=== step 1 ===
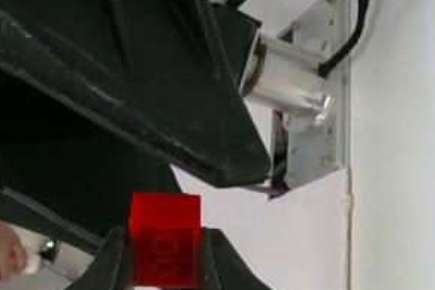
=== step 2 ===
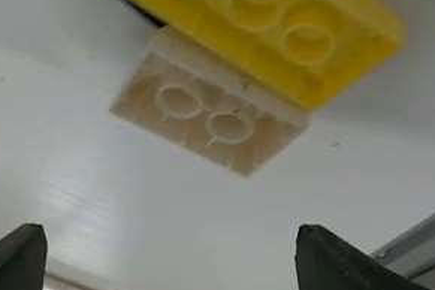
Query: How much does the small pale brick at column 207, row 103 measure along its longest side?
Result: 47 millimeters
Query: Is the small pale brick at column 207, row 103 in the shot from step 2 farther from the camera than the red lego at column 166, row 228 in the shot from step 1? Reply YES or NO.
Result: YES
